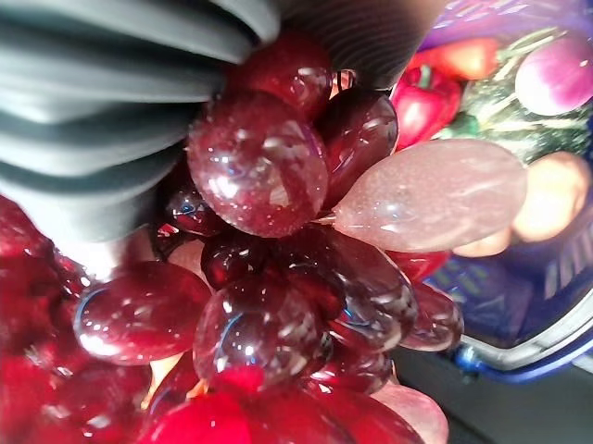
Camera distance of the spot at pixel (225,123)?
A: 2.3 in
B: 1.1 in

A

Camera distance of the spot at pixel (337,17)?
A: 1.2 in
B: 2.5 in

B

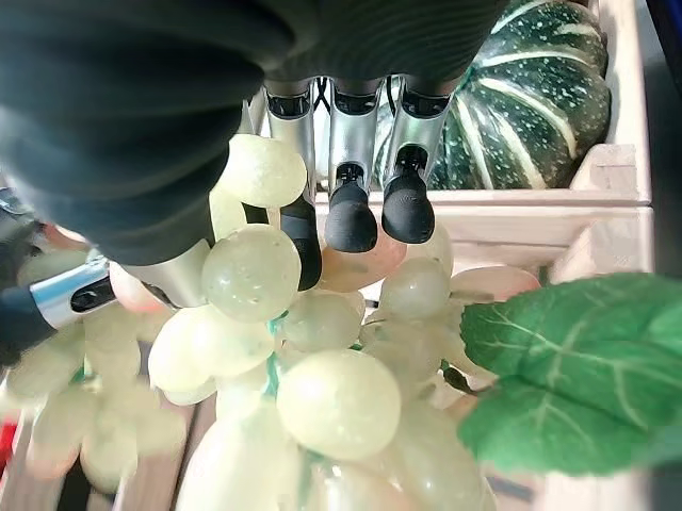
Camera distance of the spot at pixel (384,417)?
A: 2.0 in
B: 6.3 in
C: 11.3 in
D: 3.6 in

D

Camera distance of the spot at pixel (283,241)?
A: 15.6 in
B: 7.4 in
C: 32.9 in
D: 3.5 in

D

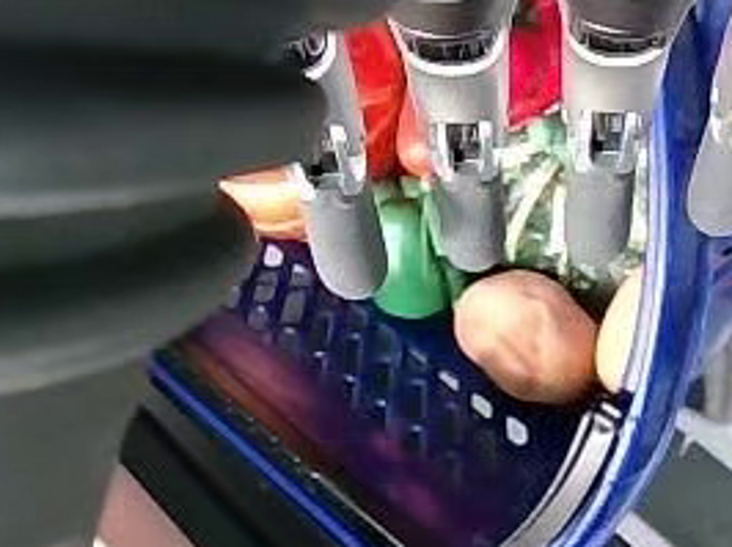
Camera distance of the spot at pixel (326,221)?
A: 2.1 in
B: 6.7 in
C: 3.7 in

B

Camera distance of the spot at pixel (268,397)?
A: 36.9 in
B: 66.1 in
C: 20.6 in
D: 118.5 in

C

